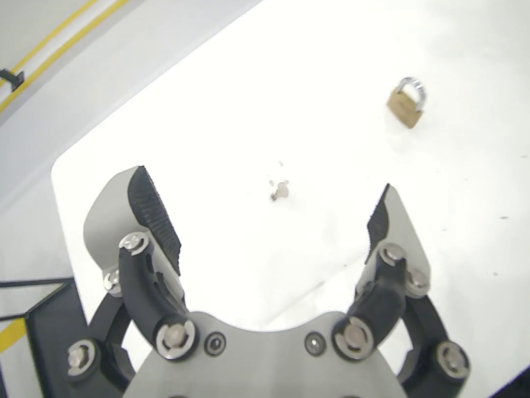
From this vantage point, how far off is the small brass padlock (m)? Use a full sentence. From the look of it, the small brass padlock is 0.27 m from the camera.
Could a parallel gripper set to 0.02 m close around the small brass padlock? (Y/N) N
